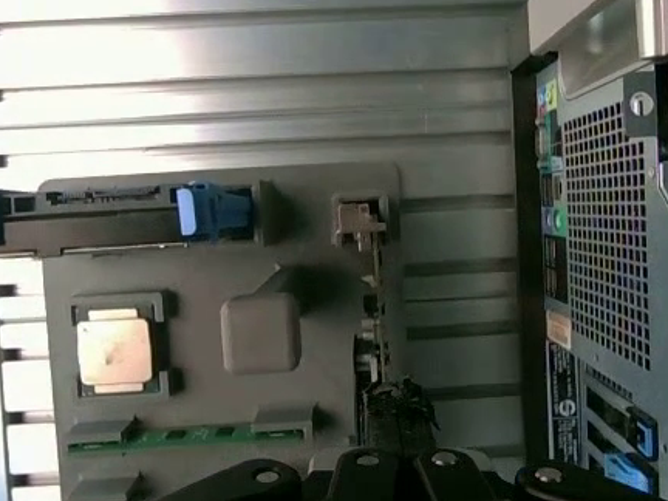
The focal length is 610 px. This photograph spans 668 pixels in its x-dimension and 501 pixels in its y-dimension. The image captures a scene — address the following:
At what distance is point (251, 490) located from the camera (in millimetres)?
97

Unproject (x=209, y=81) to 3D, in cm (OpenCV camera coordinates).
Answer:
(-7.6, -10.4, 37.3)

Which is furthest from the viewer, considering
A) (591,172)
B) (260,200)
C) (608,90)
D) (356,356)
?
(260,200)

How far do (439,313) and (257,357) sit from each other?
0.564ft

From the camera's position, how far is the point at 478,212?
37.3 centimetres

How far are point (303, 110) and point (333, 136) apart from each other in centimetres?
2.4

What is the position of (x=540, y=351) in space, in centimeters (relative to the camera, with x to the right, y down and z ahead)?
(12.5, 6.1, 36.2)

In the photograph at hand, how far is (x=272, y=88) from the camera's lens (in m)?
0.372

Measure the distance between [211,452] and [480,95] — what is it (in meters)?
0.274

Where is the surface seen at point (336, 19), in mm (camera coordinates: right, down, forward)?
(2, -142, 368)

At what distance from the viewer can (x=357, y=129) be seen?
14.67 inches

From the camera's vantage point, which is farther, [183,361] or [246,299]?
[183,361]

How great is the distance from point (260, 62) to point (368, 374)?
0.199m

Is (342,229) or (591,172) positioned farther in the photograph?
(591,172)

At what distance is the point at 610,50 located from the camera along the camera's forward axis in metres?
0.247

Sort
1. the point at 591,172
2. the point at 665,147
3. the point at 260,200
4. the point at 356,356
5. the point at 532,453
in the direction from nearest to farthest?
the point at 665,147 < the point at 591,172 < the point at 356,356 < the point at 260,200 < the point at 532,453

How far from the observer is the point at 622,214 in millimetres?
253

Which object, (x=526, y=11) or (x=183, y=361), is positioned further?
(x=183, y=361)

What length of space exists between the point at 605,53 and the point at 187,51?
0.241m

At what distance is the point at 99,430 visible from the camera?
362 millimetres

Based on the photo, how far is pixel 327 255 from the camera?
372 millimetres

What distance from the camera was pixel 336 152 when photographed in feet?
1.227

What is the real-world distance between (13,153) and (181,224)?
0.225 meters
